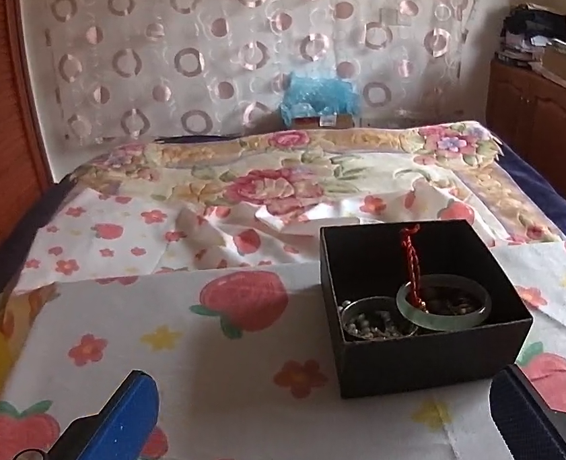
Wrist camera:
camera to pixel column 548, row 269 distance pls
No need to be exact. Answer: 0.4 m
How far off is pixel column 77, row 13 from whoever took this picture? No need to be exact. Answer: 1.7 m
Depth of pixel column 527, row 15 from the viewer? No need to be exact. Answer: 1.7 m
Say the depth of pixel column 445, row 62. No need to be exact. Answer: 2.0 m
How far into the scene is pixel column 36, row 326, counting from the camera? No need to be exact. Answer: 0.3 m
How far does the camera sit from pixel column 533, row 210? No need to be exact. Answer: 1.0 m
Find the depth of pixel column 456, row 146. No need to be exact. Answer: 1.3 m
